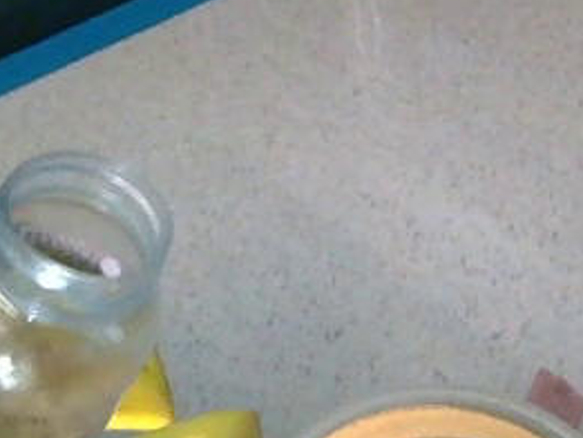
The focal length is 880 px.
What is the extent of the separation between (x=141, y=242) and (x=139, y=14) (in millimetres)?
687

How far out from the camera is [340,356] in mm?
476

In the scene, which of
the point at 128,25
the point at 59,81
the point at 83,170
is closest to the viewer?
the point at 83,170

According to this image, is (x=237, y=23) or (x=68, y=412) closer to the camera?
(x=68, y=412)

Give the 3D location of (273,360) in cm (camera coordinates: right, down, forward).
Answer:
(-0.8, 7.5, 48.3)

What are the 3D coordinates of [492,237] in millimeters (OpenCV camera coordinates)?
(121, 12, 519)

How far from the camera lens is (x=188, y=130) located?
658mm

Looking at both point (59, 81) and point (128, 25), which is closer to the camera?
point (59, 81)

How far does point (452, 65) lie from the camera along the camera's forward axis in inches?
26.13

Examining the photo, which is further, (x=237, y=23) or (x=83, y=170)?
(x=237, y=23)

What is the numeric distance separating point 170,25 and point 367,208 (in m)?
0.318

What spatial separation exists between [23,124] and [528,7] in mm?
414

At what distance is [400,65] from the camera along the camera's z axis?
2.217 feet

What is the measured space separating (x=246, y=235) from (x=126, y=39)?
297mm

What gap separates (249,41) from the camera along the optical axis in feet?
2.431

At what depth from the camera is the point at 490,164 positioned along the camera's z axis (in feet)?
1.866

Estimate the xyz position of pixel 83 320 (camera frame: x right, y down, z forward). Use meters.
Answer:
(-0.040, 0.019, 0.181)

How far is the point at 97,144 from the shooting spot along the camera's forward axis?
66.6cm

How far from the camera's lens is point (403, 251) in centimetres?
52.4

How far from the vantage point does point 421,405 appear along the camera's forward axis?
7.9 centimetres

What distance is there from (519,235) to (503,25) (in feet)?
0.816

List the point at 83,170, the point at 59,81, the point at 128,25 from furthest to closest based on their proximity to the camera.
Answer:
the point at 128,25 > the point at 59,81 > the point at 83,170
